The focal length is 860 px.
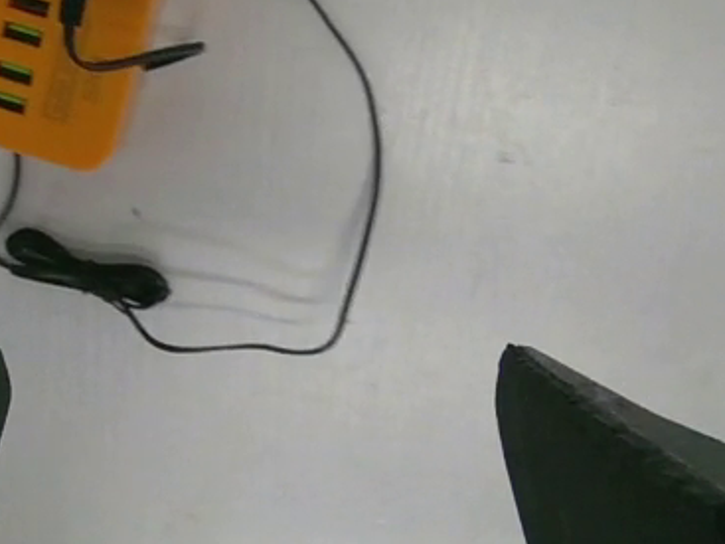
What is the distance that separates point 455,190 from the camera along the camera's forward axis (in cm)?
31.9

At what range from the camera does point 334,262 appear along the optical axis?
323mm

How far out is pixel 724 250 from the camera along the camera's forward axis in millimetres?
335

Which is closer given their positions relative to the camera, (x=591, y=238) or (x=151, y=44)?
(x=151, y=44)

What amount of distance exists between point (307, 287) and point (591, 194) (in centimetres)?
10.9

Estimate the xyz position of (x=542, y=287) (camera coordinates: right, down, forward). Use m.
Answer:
(0.066, 0.006, 0.333)

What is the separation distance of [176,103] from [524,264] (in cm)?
14.1

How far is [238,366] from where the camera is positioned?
0.332m

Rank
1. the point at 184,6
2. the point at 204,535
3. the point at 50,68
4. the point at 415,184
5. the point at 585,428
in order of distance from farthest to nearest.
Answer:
the point at 204,535 → the point at 415,184 → the point at 184,6 → the point at 50,68 → the point at 585,428

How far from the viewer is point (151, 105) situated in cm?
29.9

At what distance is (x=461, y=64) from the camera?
30.5 centimetres

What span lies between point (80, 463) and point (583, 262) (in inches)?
8.36

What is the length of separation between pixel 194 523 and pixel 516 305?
0.157m

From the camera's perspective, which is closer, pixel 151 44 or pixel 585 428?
pixel 585 428

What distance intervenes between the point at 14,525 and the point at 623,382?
0.253 m

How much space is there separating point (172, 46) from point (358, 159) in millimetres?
77

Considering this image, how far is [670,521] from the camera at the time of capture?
9.1 cm

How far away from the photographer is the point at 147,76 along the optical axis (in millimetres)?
296

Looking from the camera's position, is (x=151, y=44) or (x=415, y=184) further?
(x=415, y=184)

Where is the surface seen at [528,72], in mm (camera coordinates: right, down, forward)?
(57, -70, 309)

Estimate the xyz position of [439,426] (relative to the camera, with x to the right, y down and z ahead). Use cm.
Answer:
(2.9, 6.1, 34.6)

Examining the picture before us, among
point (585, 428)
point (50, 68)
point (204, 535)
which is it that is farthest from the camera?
point (204, 535)

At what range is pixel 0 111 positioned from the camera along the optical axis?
261 millimetres
